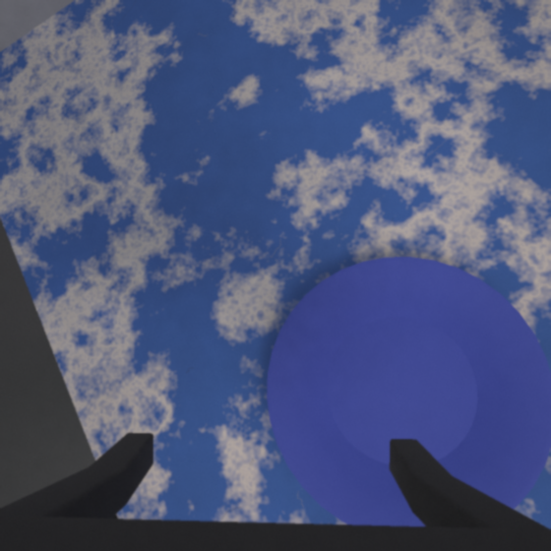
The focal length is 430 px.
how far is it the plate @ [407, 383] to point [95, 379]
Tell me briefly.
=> The distance from the plate @ [407, 383] to point [95, 379] is 20.8 cm.
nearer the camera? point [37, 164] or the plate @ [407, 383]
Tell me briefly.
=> Depth-wise, of point [37, 164] and the plate @ [407, 383], the nearer is the plate @ [407, 383].
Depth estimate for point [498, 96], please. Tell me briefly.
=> Measured from the camera, point [498, 96] is 27.9 cm away.
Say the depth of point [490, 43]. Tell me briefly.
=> Point [490, 43] lies at roughly 28.7 cm from the camera.
